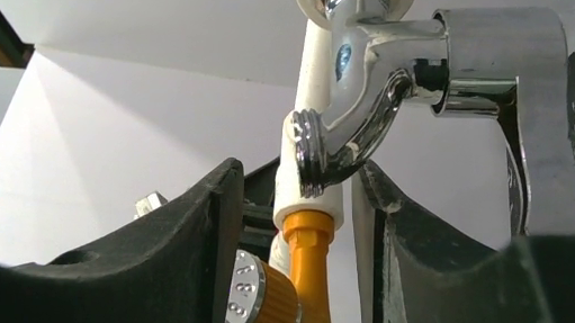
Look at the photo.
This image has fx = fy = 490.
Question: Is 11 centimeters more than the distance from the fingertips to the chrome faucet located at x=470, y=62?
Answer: Yes.

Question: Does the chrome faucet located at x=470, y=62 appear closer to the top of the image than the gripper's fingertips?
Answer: Yes.

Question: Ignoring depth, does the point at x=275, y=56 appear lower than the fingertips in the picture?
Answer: No.

